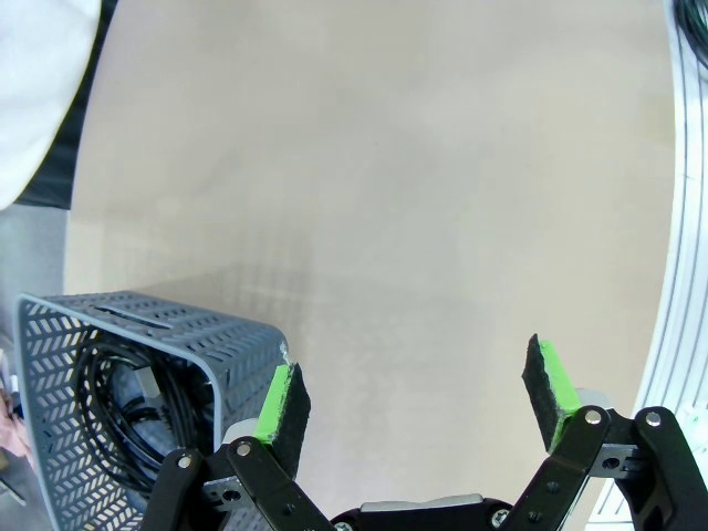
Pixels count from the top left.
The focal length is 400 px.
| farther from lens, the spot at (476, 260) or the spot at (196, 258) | the spot at (196, 258) |
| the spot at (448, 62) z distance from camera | 28.5 cm |
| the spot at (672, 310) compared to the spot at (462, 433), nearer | the spot at (462, 433) |
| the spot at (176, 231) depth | 34.7 cm |
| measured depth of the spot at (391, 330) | 31.1 cm |
